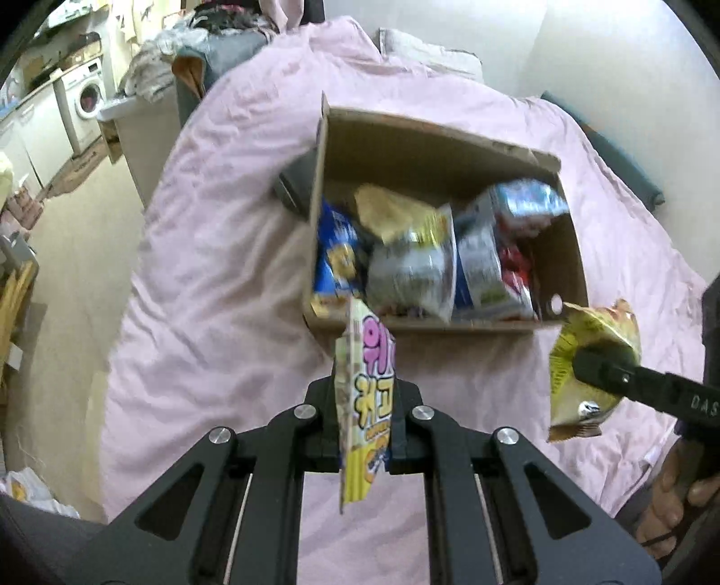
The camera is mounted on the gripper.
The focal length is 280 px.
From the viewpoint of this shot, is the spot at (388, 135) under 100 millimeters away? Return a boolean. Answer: false
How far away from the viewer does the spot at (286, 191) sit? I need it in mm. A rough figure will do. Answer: The spot at (286, 191) lies at roughly 324 millimeters from the camera.
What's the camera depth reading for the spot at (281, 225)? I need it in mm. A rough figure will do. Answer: From the viewpoint of this photo, the spot at (281, 225) is 314 millimeters away.
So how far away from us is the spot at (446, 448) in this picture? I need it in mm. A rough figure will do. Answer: The spot at (446, 448) is at a depth of 62 millimeters.
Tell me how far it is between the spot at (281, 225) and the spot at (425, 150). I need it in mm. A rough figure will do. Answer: From the spot at (281, 225) to the spot at (425, 150) it is 184 millimeters.
